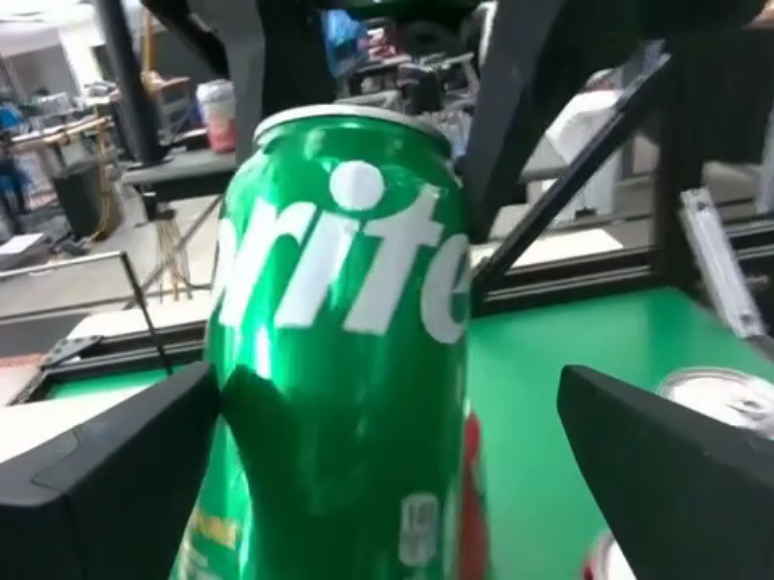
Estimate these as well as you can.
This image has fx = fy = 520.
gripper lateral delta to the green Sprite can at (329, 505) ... 0.5 in left
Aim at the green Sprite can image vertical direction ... Down
